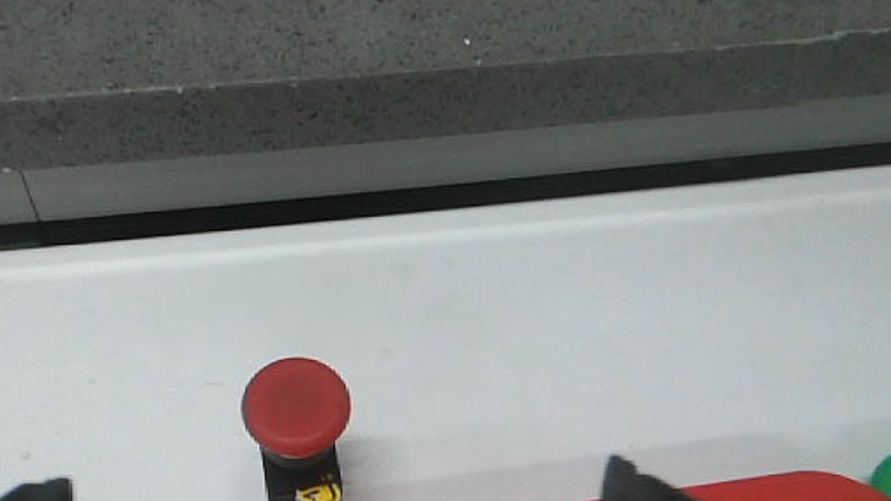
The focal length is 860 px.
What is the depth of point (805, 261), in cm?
44.1
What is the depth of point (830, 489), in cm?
33.4
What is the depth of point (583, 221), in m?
0.46
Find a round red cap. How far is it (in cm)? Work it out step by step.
Position in the image: (293, 403)
Edge pixels: (242, 408), (350, 408)
Span in pixels = 350 - 242 = 108 px
True span ≈ 3.8 cm
Depth = focal length * true span / span in pixels = 860 * 3.8 / 108 = 30.3 cm
